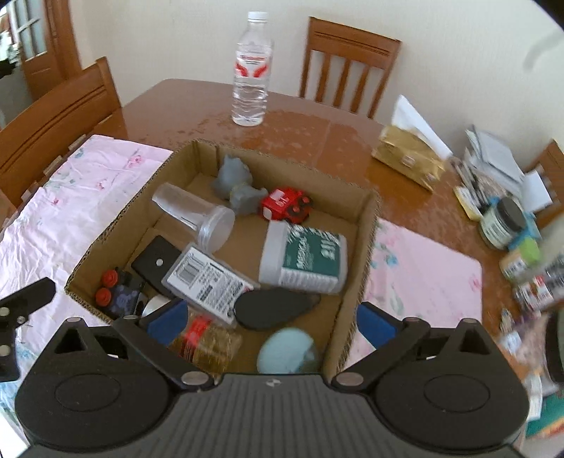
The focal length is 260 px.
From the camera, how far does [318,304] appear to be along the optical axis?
0.860 ft

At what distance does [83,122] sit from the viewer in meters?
0.452

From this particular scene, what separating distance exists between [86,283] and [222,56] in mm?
1289

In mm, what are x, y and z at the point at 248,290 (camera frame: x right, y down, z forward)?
(-23, 46, 245)

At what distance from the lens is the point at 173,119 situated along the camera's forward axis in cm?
46.3

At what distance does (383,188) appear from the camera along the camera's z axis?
1.310 feet

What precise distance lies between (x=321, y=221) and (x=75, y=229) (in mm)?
349

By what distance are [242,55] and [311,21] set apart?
29.95 inches

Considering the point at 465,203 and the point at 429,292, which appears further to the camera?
the point at 465,203

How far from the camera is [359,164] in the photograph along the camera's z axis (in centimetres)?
42.7

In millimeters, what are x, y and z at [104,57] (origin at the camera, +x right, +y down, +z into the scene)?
(-398, -436, 404)

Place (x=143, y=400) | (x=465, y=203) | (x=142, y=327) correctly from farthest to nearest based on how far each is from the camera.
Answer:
(x=465, y=203), (x=142, y=327), (x=143, y=400)

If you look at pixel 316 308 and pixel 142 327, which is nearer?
pixel 142 327

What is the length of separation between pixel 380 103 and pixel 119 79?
1.625 metres

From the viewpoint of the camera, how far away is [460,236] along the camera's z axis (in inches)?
14.22

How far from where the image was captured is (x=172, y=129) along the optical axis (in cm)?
44.5

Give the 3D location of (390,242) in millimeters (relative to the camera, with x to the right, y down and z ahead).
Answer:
(163, 0, 337)

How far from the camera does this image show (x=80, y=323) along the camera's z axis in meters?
0.072

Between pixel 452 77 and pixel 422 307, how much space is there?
3.625 ft

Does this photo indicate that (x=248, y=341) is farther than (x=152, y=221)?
No

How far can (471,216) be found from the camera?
38.2 centimetres

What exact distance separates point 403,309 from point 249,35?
45.4 centimetres

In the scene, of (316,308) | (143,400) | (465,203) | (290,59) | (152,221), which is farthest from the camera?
(290,59)
